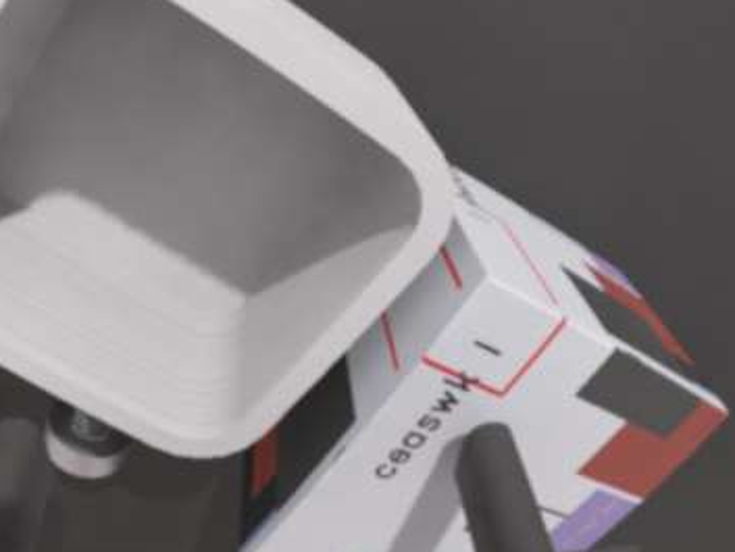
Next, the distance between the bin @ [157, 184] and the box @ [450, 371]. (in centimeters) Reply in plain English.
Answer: Approximately 10 cm.
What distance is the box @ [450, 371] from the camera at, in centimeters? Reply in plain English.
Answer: Depth: 14 cm.
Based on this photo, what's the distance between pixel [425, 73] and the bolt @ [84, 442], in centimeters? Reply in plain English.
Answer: That's roughly 16 cm.
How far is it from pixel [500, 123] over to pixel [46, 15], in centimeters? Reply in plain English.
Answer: 13 cm or so.
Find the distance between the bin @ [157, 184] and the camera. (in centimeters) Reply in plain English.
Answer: Around 18 cm.
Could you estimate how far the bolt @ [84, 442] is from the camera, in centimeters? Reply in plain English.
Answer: It's about 20 cm away.
